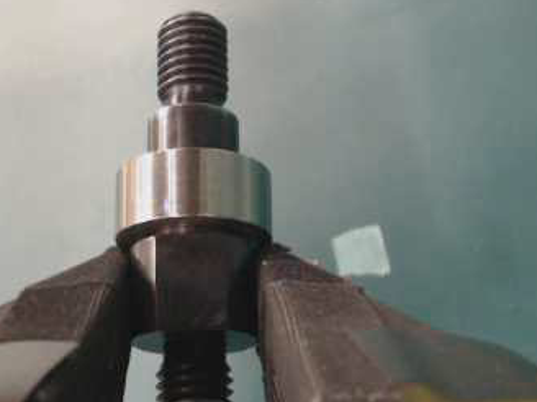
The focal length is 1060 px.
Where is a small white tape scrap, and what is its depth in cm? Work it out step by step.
Position in the image: (361, 254)
Opposite edges: (336, 258), (384, 248)
Span in the image = √((384 − 336)² + (258 − 248)²) = 49 px
Real span ≈ 1.1 cm
Distance from the camera = focal length × real span ÷ span in the image = 1060 × 1.1 ÷ 49 = 23.8 cm
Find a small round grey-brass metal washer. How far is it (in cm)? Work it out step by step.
Position in the image: (190, 180)
Opposite edges: (193, 147), (193, 216)
Span in the image = 216 − 147 = 69 px
Real span ≈ 1.1 cm
Distance from the camera = focal length × real span ÷ span in the image = 1060 × 1.1 ÷ 69 = 16.9 cm
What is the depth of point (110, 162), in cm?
25.6
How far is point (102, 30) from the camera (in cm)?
26.8
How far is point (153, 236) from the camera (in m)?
0.156
